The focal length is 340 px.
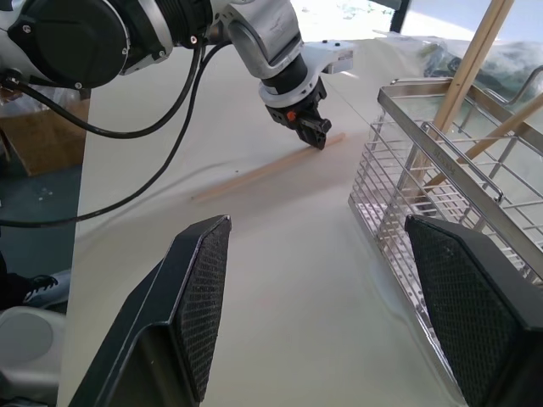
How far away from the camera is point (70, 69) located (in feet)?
0.722

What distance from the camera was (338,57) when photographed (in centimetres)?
35.3

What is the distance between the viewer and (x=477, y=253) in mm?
70

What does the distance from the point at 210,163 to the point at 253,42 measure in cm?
16.1

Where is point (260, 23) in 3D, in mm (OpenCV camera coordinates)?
(-6, -150, 276)

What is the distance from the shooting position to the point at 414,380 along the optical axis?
23.9cm

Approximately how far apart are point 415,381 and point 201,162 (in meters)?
0.309

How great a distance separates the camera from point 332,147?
0.446 meters

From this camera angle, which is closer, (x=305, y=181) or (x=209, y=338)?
(x=209, y=338)

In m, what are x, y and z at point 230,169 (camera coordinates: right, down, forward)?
(-0.044, -0.041, 0.403)

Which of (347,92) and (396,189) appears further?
(347,92)

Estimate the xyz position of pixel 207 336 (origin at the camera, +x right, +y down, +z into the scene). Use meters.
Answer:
(-0.013, 0.030, 0.074)

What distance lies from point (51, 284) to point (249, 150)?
2.571 ft

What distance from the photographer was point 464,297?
2.76 inches

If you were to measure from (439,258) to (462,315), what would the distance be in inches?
0.60

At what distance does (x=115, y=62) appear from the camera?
0.229 metres

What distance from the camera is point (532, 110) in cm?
22.4

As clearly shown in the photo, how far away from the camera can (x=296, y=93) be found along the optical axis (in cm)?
34.3

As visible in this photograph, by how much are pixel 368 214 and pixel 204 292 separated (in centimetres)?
29.7

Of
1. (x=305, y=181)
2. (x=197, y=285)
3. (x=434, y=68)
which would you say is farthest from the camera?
(x=434, y=68)

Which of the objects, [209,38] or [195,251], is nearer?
[195,251]

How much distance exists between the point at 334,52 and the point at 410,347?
28.6 cm

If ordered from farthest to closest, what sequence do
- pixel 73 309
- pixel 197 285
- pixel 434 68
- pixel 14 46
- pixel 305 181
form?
pixel 434 68, pixel 305 181, pixel 73 309, pixel 14 46, pixel 197 285
